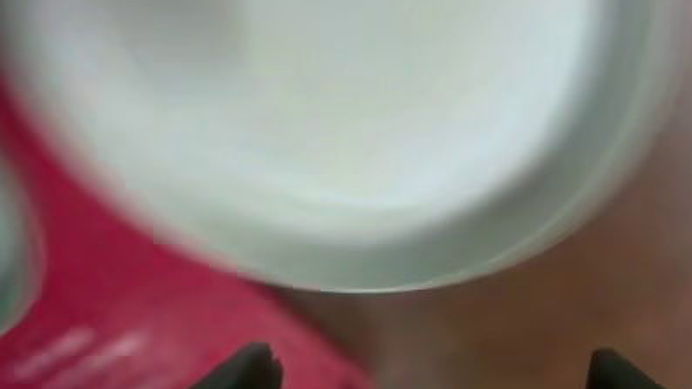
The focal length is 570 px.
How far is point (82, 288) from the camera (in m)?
0.25
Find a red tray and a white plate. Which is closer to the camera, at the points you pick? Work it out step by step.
Red tray: at (140, 318), depth ≈ 25.9 cm
White plate: at (349, 88), depth ≈ 19.3 cm
Comparison: 19.3 < 25.9
Closer to the camera: white plate
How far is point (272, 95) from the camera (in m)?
0.19
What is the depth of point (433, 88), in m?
0.20
